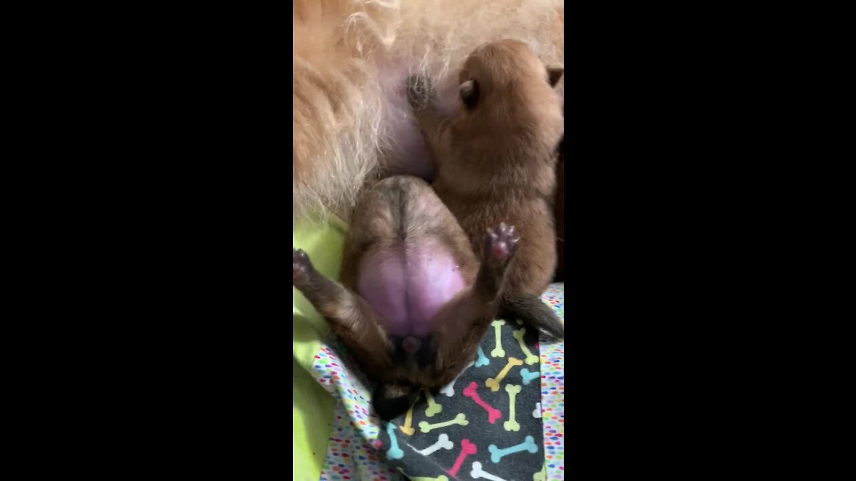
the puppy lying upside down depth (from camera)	40.2 cm.
